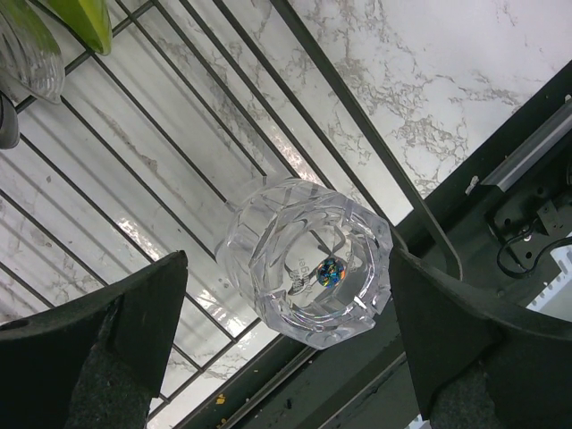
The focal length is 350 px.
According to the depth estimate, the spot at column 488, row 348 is 0.074 meters from the camera.
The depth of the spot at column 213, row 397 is 0.269 meters.
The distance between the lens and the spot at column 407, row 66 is 0.260 meters.
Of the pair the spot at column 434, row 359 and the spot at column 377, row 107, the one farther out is the spot at column 377, row 107.
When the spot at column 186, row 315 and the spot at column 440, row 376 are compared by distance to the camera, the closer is the spot at column 440, row 376.
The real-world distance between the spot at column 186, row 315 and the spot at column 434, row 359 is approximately 0.194 meters.
